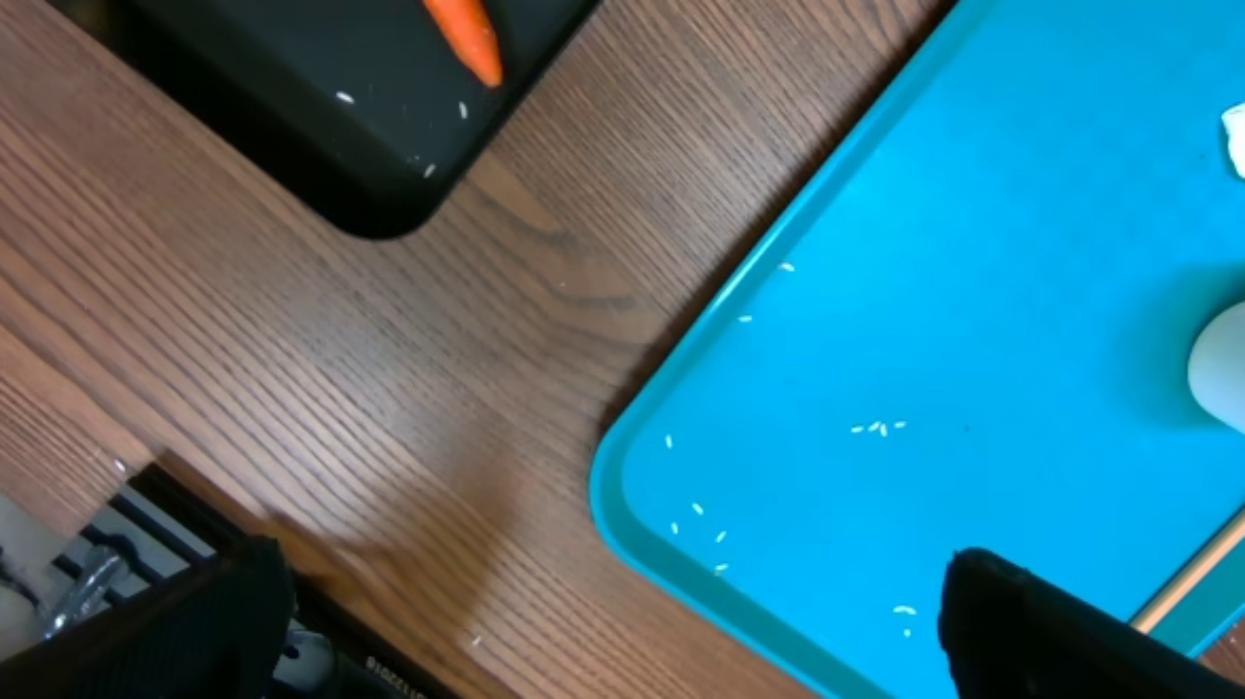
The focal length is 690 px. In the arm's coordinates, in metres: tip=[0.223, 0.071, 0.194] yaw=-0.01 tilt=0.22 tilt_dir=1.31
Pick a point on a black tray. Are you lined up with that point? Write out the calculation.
Black tray: pixel (261, 30)
Spot straight below the gripper: (590, 296)
Error right in the picture: about -0.125 m
Error up in the picture: about 0.103 m
Picture right, in the arm's axes = (cos(yaw), sin(yaw)) = (cos(-0.01), sin(-0.01)) = (1.000, -0.010)
Picture up, in the arm's axes = (-sin(yaw), cos(yaw)) = (0.010, 1.000)
Move = error right * picture right + error up * picture up = -0.125 * (1.000, -0.010) + 0.103 * (0.010, 1.000) = (-0.124, 0.104) m
Goal = tip + move = (0.223, 0.071) + (-0.124, 0.104) = (0.099, 0.175) m
Length of the move = sqrt((-0.124)^2 + 0.104^2) = 0.162 m
Lined up (within 0.02 m)? 0.162 >= 0.02, so no
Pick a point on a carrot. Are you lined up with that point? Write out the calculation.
Carrot: pixel (468, 24)
Spot straight below the gripper: (590, 296)
Error right in the picture: about -0.043 m
Error up in the picture: about 0.103 m
Picture right, in the arm's axes = (cos(yaw), sin(yaw)) = (cos(-0.01), sin(-0.01)) = (1.000, -0.010)
Picture up, in the arm's axes = (-sin(yaw), cos(yaw)) = (0.010, 1.000)
Move = error right * picture right + error up * picture up = -0.043 * (1.000, -0.010) + 0.103 * (0.010, 1.000) = (-0.042, 0.103) m
Goal = tip + move = (0.223, 0.071) + (-0.042, 0.103) = (0.181, 0.174) m
Length of the move = sqrt((-0.042)^2 + 0.103^2) = 0.111 m
Lined up (within 0.02 m)? 0.111 >= 0.02, so no
